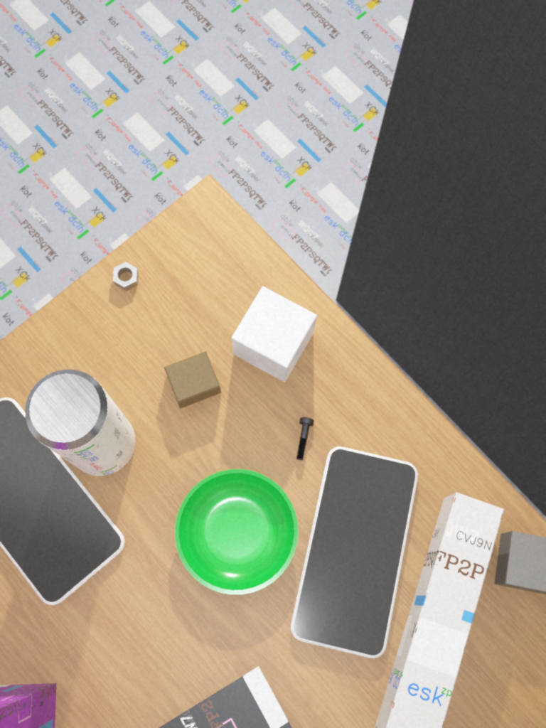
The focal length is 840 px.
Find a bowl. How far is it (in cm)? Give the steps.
Position in the image: (236, 531)
Edges: (236, 469), (236, 593)
Apparent span = 593 - 469 = 124 px
Real span: about 9.2 cm
Distance from the camera = focal length * real span / apparent span = 840 * 9.2 / 124 = 62.3 cm
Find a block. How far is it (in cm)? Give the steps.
Position in the image: (193, 379)
Edges: (171, 388), (213, 371)
Apparent span = sqrt((213 - 171)^2 + (388 - 371)^2) = 45 px
Real span: about 3.5 cm
Distance from the camera = focal length * real span / apparent span = 840 * 3.5 / 45 = 65.3 cm
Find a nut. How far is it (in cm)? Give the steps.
Position in the image: (121, 271)
Edges: (120, 264), (131, 288)
Apparent span = sqrt((131 - 120)^2 + (288 - 264)^2) = 26 px
Real span: about 2.2 cm
Distance from the camera = focal length * real span / apparent span = 840 * 2.2 / 26 = 71.1 cm
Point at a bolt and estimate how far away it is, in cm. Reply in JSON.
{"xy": [303, 436], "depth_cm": 66.4}
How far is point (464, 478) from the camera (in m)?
0.666
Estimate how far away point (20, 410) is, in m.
0.667
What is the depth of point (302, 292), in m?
0.705
